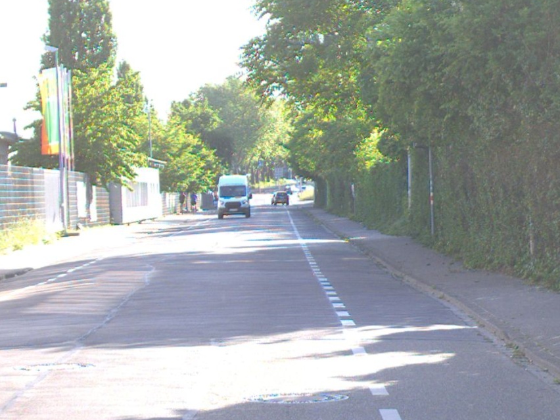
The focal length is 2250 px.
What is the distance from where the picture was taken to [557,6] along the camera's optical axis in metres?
30.9

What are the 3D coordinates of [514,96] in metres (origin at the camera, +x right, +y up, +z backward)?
(3.45, 1.67, -33.05)

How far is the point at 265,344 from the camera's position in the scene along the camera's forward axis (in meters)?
22.0

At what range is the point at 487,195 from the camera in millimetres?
44049

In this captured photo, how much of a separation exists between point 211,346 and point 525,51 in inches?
437

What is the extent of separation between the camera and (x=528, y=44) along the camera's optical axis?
102ft

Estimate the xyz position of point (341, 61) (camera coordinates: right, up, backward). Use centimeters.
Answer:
(162, 391, -5973)

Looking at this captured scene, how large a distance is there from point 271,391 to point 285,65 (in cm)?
4505

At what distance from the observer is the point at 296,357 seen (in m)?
20.1

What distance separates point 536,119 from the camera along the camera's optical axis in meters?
34.0

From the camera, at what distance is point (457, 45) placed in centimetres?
3369

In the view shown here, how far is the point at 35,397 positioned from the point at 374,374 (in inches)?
131

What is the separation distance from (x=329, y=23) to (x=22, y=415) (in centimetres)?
4411

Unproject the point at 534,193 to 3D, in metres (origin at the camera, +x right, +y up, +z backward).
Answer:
(4.04, 0.26, -35.63)

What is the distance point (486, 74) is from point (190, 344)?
12586 millimetres

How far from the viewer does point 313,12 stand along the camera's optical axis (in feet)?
194

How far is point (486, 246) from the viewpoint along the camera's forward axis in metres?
45.8
